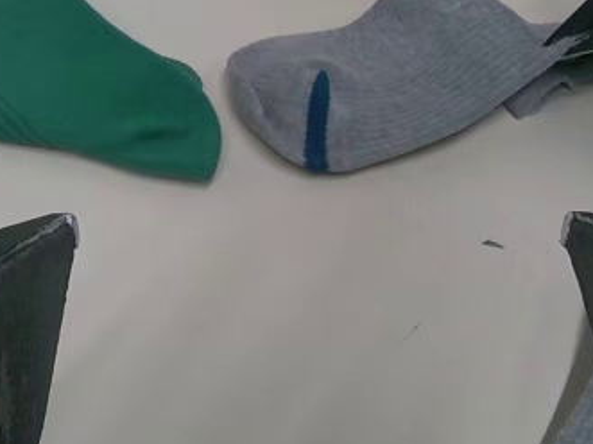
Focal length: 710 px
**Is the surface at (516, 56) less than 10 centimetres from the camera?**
nope

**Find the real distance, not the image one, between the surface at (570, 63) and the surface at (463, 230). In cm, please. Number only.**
9.9

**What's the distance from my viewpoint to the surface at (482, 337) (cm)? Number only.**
21.8

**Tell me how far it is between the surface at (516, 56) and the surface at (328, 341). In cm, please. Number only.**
14.6

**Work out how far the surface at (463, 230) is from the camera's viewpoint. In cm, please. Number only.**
24.2

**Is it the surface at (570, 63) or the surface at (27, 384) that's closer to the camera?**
surface at (27, 384)

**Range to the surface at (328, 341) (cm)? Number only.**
21.0

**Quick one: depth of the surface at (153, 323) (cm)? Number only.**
20.7

